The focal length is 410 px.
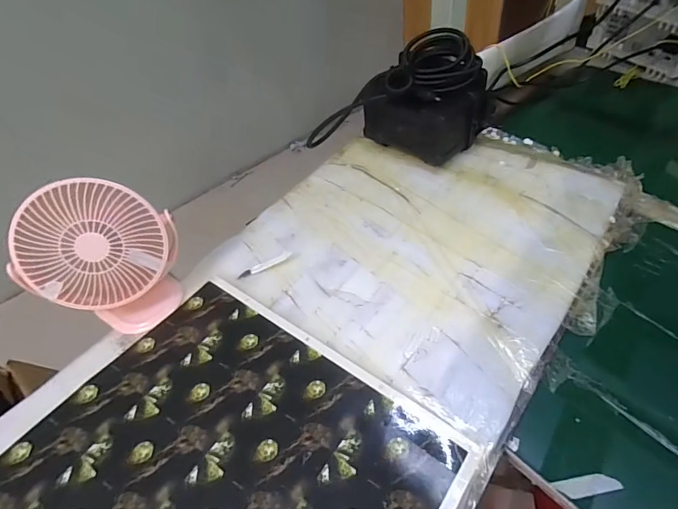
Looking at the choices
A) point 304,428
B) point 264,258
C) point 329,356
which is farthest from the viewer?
point 264,258

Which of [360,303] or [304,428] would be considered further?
[360,303]

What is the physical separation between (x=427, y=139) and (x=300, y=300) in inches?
11.87

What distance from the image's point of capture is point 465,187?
23.84 inches

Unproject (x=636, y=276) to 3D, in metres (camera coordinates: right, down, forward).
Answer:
(0.369, 0.027, 0.485)

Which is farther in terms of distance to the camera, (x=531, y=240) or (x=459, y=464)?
(x=531, y=240)

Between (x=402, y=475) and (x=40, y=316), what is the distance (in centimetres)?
189.7

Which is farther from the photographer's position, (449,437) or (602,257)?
(602,257)

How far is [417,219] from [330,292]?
167 millimetres

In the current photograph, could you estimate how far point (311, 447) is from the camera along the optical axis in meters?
0.395

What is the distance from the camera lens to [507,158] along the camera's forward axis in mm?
636

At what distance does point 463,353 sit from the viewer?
17.17 inches

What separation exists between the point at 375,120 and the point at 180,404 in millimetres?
486

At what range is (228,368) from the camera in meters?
0.462

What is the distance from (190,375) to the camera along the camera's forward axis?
1.518ft

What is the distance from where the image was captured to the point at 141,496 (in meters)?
0.387

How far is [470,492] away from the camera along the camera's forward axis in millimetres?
354

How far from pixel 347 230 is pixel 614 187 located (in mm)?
388

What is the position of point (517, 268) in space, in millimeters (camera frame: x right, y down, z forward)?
(223, 18, 495)

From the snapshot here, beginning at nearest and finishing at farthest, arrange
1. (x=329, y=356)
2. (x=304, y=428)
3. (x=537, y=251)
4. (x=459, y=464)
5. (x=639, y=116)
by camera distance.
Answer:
(x=459, y=464) < (x=304, y=428) < (x=329, y=356) < (x=537, y=251) < (x=639, y=116)

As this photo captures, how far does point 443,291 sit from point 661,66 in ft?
2.375

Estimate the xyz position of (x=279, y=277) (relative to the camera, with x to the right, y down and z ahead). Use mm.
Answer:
(-77, 30, 543)

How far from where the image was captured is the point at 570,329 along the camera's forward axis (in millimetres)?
444
